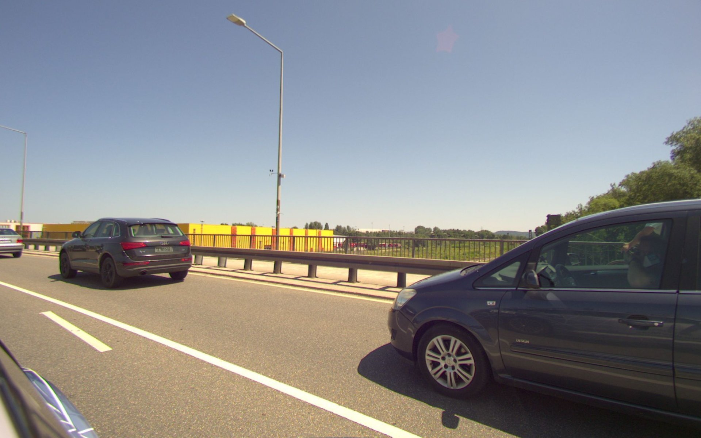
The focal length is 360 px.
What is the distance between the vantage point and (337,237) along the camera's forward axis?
12360 millimetres

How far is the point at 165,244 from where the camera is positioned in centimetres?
797

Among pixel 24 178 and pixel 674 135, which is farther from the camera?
pixel 674 135

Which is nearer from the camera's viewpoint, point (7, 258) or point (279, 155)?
point (279, 155)

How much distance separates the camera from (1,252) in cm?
1560

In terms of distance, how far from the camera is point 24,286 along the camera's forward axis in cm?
898

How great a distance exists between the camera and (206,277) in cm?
1046

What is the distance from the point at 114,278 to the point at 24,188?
27.6 meters

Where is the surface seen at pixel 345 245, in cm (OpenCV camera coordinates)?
(2, 89, 1211)

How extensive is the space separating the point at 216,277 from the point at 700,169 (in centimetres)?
9681

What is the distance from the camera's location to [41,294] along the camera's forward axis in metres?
7.99

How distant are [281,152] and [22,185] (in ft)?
85.2

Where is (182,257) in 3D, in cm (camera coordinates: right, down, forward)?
(-377, 90, 845)

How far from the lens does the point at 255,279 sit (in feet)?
31.2

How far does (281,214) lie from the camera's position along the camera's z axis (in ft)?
47.8

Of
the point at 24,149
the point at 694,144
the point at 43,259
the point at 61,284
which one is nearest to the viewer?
the point at 61,284

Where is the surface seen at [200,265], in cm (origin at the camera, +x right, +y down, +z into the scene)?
(-350, 113, 881)

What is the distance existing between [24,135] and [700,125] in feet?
346

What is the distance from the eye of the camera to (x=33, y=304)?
6790 millimetres

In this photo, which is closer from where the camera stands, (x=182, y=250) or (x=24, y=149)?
(x=182, y=250)

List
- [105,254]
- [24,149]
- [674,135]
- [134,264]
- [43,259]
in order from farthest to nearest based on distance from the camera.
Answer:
[674,135], [24,149], [43,259], [105,254], [134,264]

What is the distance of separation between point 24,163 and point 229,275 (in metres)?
28.7

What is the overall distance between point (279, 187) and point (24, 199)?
2604 centimetres
